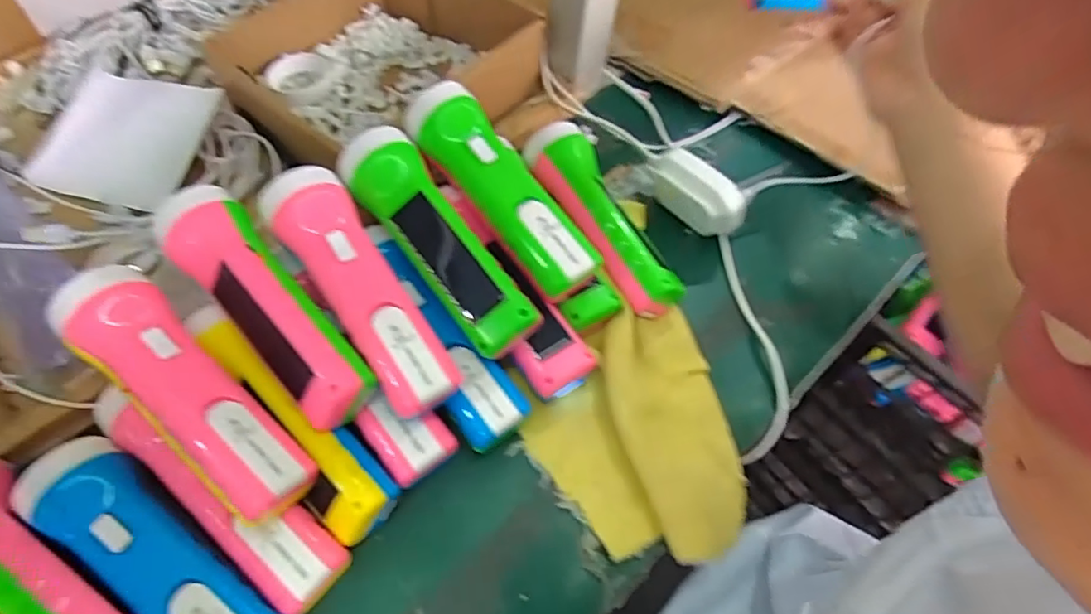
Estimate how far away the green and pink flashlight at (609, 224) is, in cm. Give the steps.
Edges: (543, 127), (662, 314)
Actual size ~ 16.4 cm
Size in pixels = sqrt((662 - 543)**2 + (314 - 127)**2) = 222 px
Focal length ~ 550 px
Distance = focal length * actual size / size in pixels = 550 * 16.4 / 222 = 40.6 cm
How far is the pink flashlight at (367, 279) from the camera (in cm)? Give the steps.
Edges: (282, 173), (444, 402)
Actual size ~ 16.7 cm
Size in pixels = sqrt((444 - 282)**2 + (402 - 173)**2) = 281 px
Distance = focal length * actual size / size in pixels = 550 * 16.7 / 281 = 32.7 cm
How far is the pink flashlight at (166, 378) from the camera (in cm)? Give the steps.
Edges: (74, 277), (297, 501)
Actual size ~ 17.0 cm
Size in pixels = sqrt((297 - 74)**2 + (501 - 277)**2) = 316 px
Distance = focal length * actual size / size in pixels = 550 * 17.0 / 316 = 29.6 cm
